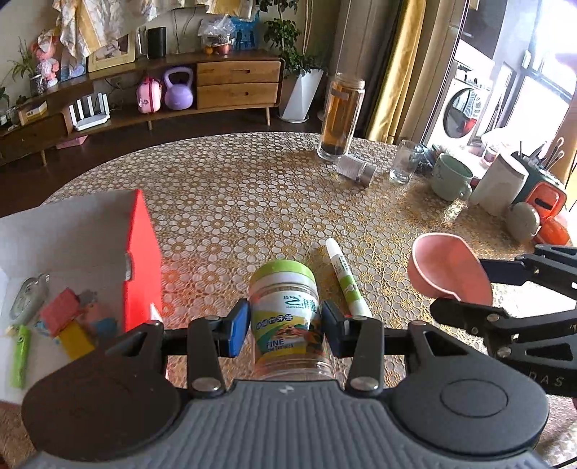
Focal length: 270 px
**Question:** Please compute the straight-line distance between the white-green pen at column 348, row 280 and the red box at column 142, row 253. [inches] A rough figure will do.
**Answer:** 9 inches

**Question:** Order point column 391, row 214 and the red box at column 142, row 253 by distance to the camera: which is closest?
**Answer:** the red box at column 142, row 253

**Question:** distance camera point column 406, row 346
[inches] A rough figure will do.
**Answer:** 3 inches

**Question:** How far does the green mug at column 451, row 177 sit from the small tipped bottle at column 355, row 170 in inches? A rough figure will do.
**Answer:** 8 inches

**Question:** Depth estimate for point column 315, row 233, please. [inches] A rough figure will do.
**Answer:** 15 inches

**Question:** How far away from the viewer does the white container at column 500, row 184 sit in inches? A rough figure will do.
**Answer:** 18 inches

